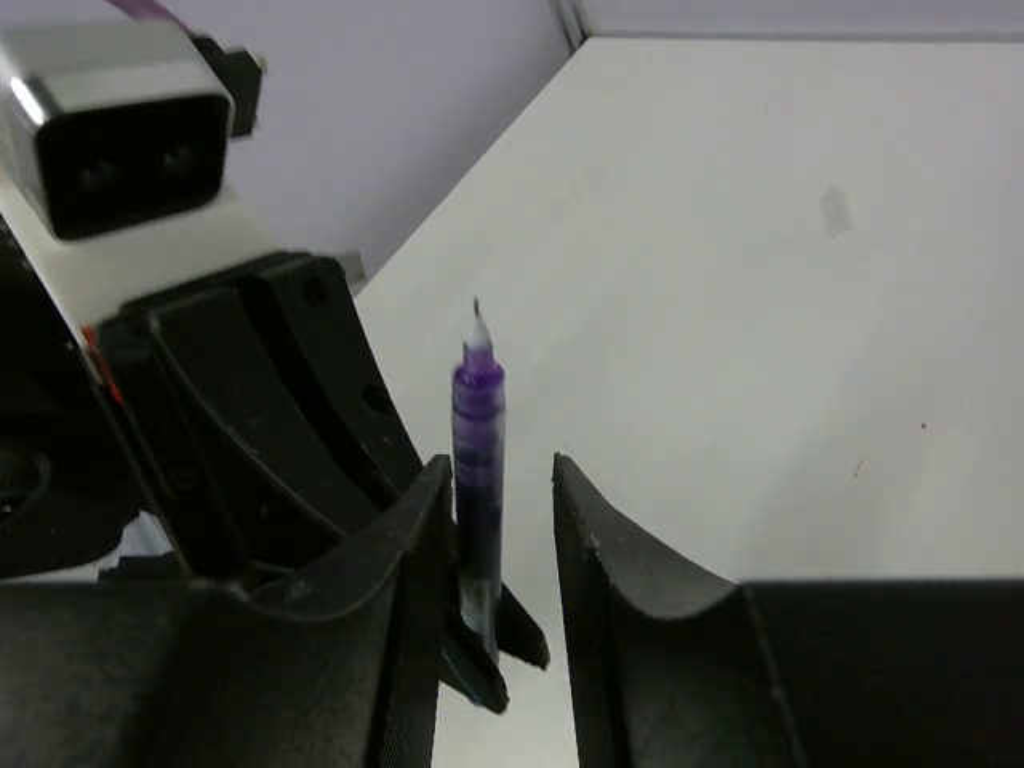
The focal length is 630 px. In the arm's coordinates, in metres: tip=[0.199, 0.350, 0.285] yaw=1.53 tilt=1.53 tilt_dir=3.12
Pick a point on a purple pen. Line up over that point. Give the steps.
Purple pen: pixel (477, 380)
Going straight down, the gripper lands at: (707, 696)
Error right in the image ≈ 0.016 m (measured parallel to the ground, though from here the point appears left of the landing spot)
Error up in the image ≈ -0.009 m (measured parallel to the ground, though from here the point appears above the landing spot)
Image right, in the arm's axes = (cos(yaw), sin(yaw)) = (cos(1.53), sin(1.53)) = (0.041, 0.999)
Image up, in the arm's axes = (-sin(yaw), cos(yaw)) = (-0.999, 0.041)
Move = error right * image right + error up * image up = 0.016 * (0.041, 0.999) + (-0.009) * (-0.999, 0.041) = (0.010, 0.016) m
New position = tip + move = (0.199, 0.350) + (0.010, 0.016) = (0.209, 0.366) m
Distance to move = sqrt(0.010^2 + 0.016^2) = 0.019 m
Already lined up (within 0.02 m)? 0.019 < 0.02, so yes
